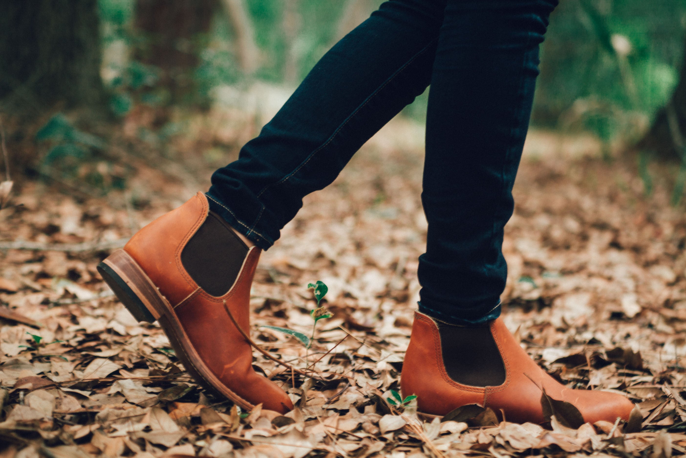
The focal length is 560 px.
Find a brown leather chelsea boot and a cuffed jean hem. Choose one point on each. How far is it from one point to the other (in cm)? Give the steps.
Brown leather chelsea boot: at (489, 375), depth ~ 69.8 cm
Cuffed jean hem: at (457, 320), depth ~ 67.5 cm
Difference across the image ~ 8.5 cm
Depth difference = 69.8 - 67.5 = 2.3 cm
Total distance = sqrt(difference across the image**2 + depth difference**2) = sqrt(8.5**2 + 2.3**2) = 8.8 cm
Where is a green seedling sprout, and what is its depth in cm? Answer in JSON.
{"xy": [313, 314], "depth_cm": 70.9}
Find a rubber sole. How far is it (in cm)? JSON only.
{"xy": [159, 312], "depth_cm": 62.9}
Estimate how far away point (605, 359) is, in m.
0.845
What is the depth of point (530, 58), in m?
0.612
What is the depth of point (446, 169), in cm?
63.3
